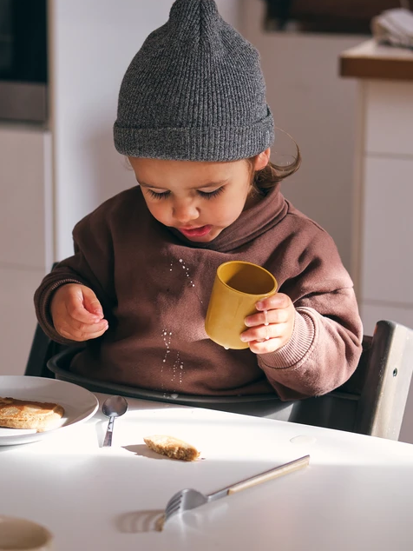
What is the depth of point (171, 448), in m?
1.702
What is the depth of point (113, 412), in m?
1.805
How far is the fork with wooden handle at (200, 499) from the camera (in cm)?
160.9
